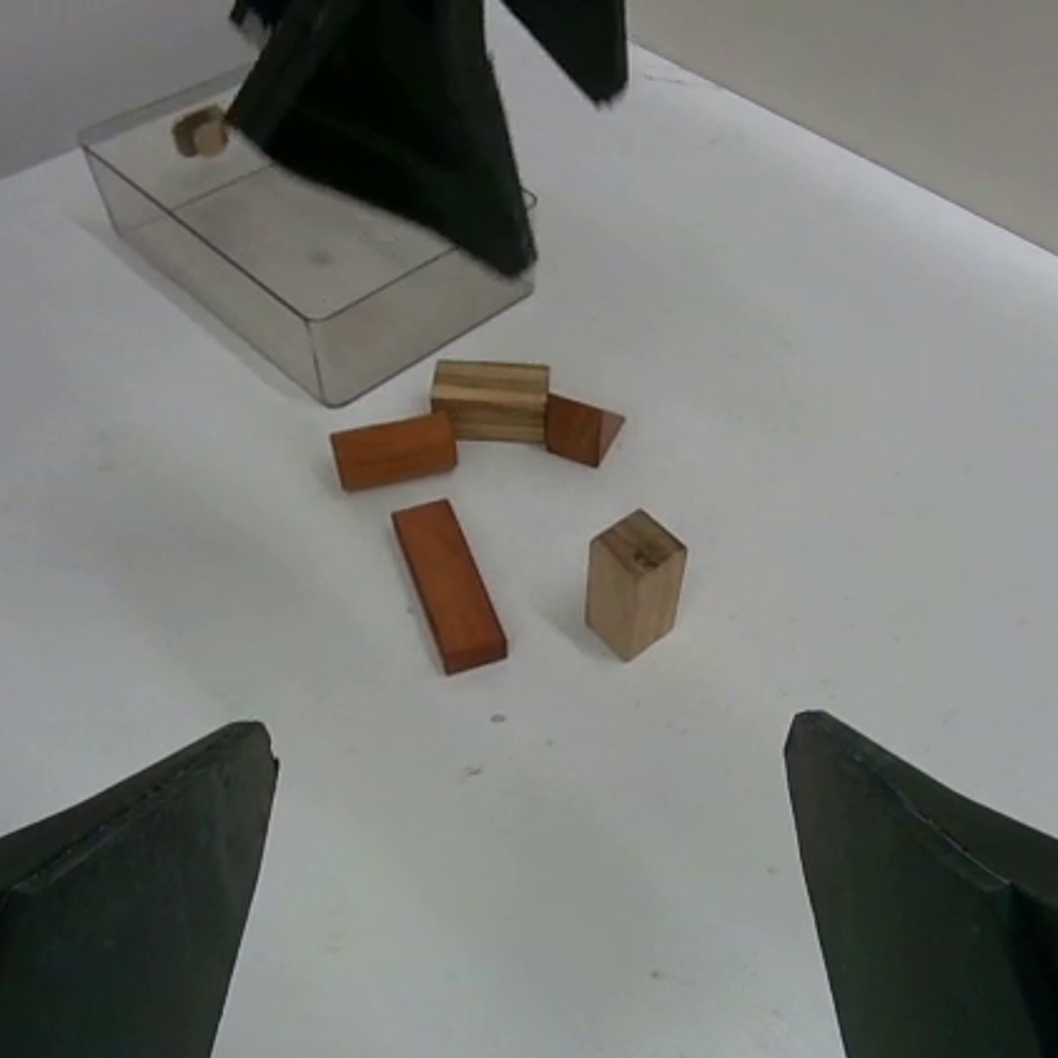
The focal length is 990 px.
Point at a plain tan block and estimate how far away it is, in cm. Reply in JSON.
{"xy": [635, 582], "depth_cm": 40.0}
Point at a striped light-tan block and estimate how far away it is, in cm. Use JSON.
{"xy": [490, 397], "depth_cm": 50.0}
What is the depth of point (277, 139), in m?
0.244
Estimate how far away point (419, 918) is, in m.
0.378
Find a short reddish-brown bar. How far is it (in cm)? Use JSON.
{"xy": [392, 452], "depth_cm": 48.6}
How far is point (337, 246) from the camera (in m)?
0.614
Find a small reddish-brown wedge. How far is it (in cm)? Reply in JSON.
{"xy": [582, 429], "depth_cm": 49.6}
